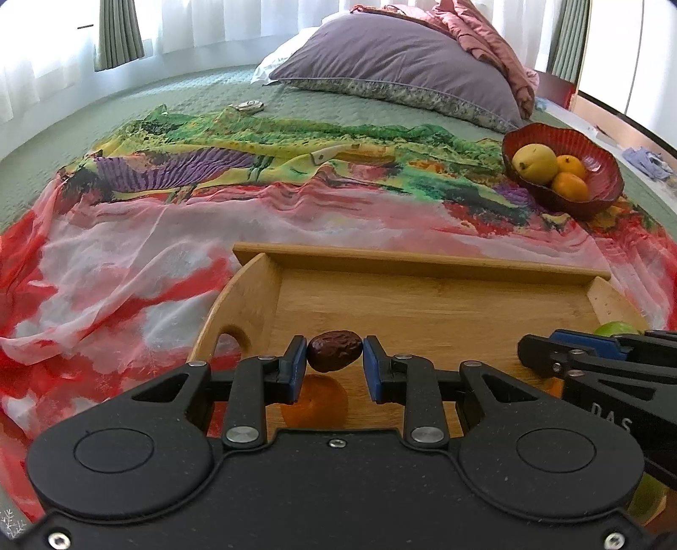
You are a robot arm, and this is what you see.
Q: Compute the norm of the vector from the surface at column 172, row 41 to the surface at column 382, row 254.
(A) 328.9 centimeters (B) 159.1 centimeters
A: (B) 159.1 centimeters
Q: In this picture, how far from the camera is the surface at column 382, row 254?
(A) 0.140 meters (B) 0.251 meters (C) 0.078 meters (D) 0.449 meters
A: (B) 0.251 meters
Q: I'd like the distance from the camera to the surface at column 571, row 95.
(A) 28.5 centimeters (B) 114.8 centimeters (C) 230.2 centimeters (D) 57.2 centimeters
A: (B) 114.8 centimeters
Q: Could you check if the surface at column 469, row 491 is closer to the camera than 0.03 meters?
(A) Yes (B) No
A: (B) No
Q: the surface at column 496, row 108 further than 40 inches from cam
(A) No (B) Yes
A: (A) No
